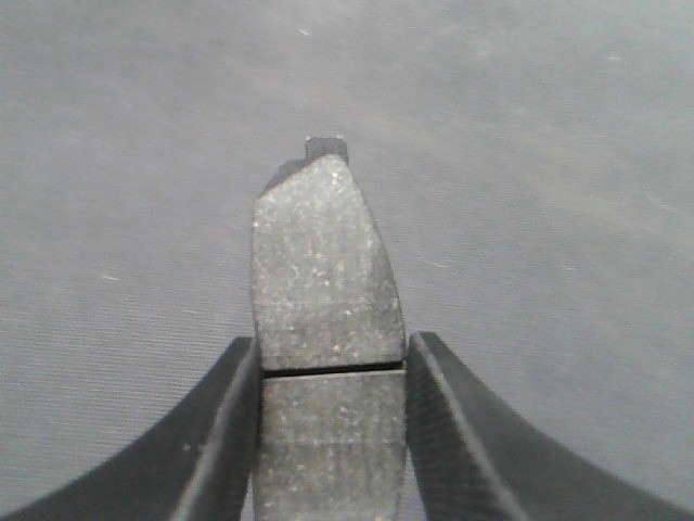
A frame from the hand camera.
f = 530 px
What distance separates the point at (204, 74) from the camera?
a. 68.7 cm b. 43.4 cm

b

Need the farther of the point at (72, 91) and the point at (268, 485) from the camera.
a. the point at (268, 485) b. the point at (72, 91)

b

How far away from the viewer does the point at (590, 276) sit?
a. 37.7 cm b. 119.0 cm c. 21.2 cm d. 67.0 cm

a

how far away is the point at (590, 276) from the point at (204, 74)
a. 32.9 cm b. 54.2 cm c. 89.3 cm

a

